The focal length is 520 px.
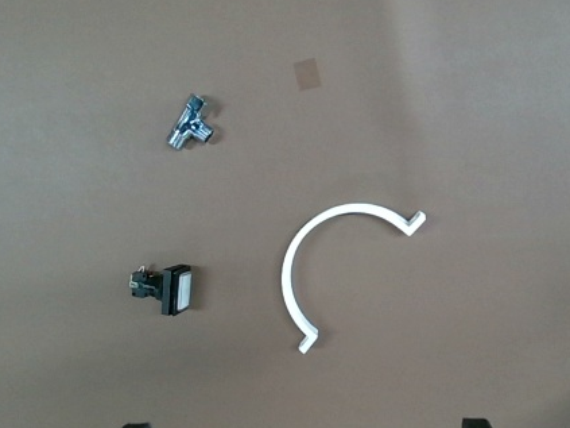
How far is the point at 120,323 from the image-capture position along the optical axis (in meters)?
0.607

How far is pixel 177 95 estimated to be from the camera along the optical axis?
1.882ft

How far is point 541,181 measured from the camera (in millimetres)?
535

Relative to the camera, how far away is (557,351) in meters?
0.550

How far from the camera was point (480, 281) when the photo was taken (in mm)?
553

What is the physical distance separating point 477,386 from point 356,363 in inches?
5.53

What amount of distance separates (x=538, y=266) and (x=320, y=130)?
281 mm

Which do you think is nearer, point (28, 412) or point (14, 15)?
point (14, 15)

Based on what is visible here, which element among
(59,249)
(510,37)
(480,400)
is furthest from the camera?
(59,249)

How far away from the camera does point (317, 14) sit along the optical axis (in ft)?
1.797

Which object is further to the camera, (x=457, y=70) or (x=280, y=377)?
(x=280, y=377)

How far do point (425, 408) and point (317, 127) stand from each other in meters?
0.337

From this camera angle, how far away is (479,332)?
55.8cm

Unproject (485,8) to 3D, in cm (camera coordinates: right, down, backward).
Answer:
(20.7, -21.2, -52.6)

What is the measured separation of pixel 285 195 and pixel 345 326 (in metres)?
0.160

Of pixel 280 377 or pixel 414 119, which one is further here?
pixel 280 377

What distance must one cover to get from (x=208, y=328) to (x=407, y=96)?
335 millimetres

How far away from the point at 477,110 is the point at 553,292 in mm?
217

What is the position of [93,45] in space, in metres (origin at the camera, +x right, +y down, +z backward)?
(-0.199, -0.177, -0.579)

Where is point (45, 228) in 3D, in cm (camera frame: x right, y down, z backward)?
(-26.3, 1.7, -60.6)

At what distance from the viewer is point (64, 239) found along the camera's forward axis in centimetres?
60.5

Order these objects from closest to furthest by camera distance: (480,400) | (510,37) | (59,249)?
(510,37)
(480,400)
(59,249)

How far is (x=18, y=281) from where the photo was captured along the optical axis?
617 millimetres
